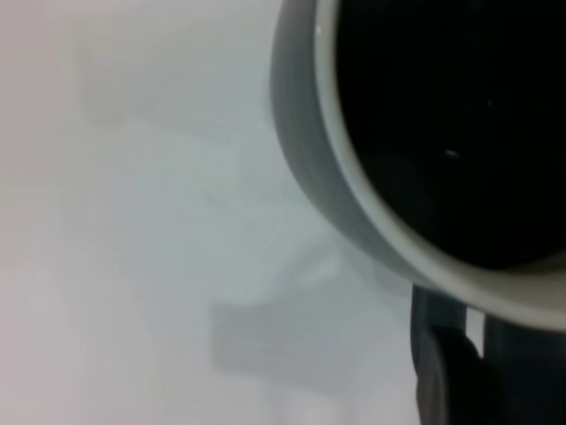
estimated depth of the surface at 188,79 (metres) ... 0.177
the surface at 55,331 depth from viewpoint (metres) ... 0.190
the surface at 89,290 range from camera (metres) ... 0.188
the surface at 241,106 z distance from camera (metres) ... 0.178
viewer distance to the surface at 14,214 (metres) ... 0.183
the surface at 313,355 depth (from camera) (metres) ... 0.193
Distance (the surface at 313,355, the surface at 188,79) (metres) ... 0.105
